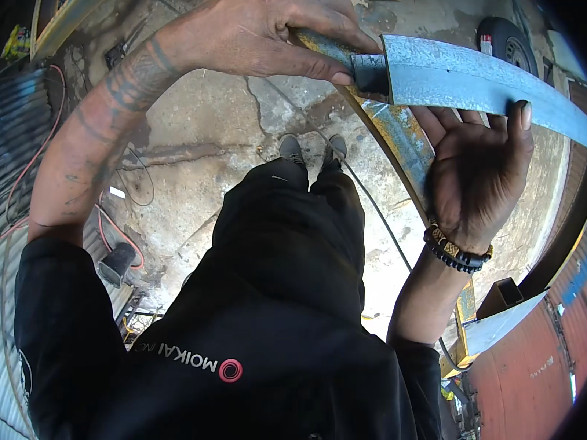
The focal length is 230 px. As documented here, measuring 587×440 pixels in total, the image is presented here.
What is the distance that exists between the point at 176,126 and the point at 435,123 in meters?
1.214

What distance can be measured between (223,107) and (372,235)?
114.5 cm

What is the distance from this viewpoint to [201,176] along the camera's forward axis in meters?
1.182

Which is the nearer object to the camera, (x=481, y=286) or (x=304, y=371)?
(x=304, y=371)

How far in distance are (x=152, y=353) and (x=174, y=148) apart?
1.237m

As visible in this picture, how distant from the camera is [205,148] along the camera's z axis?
1.089m

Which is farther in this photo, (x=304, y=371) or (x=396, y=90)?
(x=304, y=371)

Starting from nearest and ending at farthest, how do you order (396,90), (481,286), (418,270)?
(396,90) < (418,270) < (481,286)

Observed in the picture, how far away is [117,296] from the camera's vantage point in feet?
4.723

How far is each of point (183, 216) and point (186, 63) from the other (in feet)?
4.494

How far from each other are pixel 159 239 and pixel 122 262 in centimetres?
35.8

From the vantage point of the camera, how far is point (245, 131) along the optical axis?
3.448 feet

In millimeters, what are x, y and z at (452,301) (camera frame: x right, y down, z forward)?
(187, 90, 201)

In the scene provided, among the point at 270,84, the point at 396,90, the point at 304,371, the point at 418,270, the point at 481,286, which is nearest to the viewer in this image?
the point at 396,90

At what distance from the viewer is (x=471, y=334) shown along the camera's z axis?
0.326 metres

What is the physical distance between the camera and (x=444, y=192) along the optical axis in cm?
16.2

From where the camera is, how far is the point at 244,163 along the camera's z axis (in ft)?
3.724

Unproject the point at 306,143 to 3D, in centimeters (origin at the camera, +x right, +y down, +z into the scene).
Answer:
(6.8, -38.5, 109.2)

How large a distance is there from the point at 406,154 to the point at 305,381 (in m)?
0.212

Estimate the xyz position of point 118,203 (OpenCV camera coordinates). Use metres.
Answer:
(-1.241, -0.135, 1.255)

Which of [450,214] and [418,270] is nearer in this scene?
[450,214]

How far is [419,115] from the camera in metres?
0.156

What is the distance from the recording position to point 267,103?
0.952 metres
